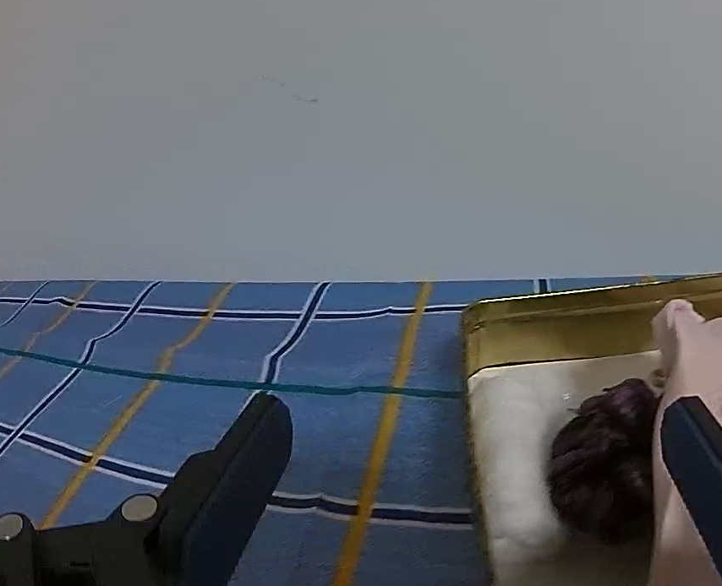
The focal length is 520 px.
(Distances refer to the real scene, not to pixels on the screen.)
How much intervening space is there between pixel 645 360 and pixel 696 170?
140mm

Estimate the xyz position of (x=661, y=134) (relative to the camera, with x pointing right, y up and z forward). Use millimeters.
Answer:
(184, 99, 276)

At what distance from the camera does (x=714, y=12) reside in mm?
222

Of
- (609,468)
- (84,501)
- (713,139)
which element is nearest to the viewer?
(609,468)

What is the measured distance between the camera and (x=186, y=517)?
75 mm

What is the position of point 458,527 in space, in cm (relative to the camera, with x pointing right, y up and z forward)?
(3.5, -9.4, 19.1)

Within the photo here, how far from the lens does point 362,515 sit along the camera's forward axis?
0.204 m

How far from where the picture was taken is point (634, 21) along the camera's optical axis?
245mm

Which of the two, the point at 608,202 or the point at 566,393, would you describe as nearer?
the point at 566,393

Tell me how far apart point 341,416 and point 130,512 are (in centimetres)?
19.0

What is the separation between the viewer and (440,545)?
184 mm

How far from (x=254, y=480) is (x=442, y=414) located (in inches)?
6.76

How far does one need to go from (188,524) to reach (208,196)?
1.119ft

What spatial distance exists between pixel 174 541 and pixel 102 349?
1.068 feet

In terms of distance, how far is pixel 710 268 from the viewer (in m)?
0.310

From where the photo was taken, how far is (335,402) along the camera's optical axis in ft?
0.895

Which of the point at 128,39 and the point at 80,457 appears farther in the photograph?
the point at 128,39

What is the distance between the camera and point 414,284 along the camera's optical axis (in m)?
0.372

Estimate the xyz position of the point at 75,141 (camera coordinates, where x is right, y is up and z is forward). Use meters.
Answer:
(-0.255, 0.122, 0.393)

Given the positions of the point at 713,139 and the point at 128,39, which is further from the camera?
the point at 128,39

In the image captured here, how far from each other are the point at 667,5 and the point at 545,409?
241mm

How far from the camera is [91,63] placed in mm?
355

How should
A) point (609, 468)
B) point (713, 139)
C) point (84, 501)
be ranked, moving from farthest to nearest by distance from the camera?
point (713, 139), point (84, 501), point (609, 468)
